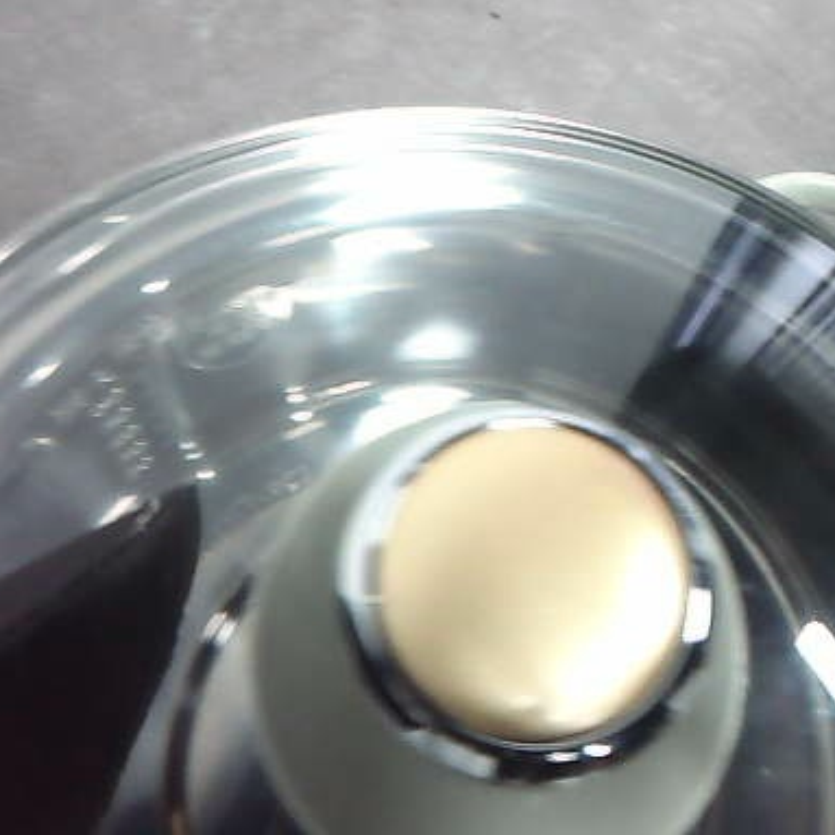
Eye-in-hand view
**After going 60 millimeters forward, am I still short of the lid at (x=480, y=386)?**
yes

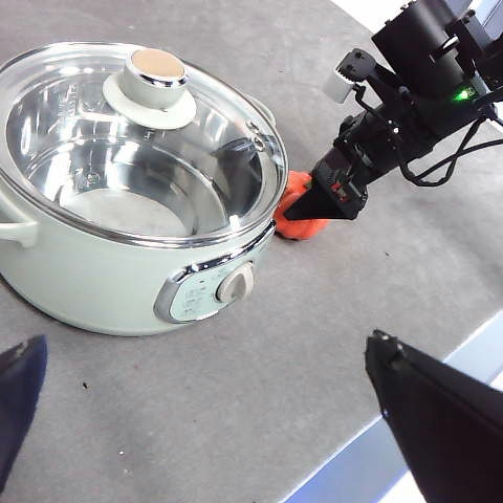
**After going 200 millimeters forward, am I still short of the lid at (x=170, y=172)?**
yes

